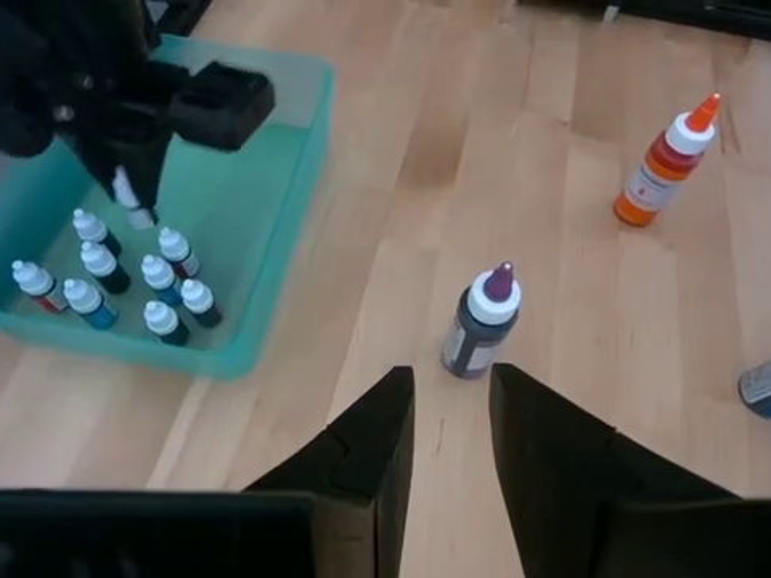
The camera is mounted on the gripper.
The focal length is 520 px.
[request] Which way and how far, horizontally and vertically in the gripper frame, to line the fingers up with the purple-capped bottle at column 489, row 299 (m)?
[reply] right 0.037 meters, down 0.043 meters
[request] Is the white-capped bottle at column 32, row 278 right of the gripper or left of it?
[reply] left
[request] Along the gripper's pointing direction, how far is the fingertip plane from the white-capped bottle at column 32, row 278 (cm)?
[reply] 21.5 centimeters
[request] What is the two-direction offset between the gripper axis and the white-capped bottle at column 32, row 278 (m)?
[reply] left 0.245 meters, down 0.048 meters
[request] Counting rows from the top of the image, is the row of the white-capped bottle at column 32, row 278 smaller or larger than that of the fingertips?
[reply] smaller
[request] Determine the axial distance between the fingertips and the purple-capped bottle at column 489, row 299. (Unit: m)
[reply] 0.166 meters
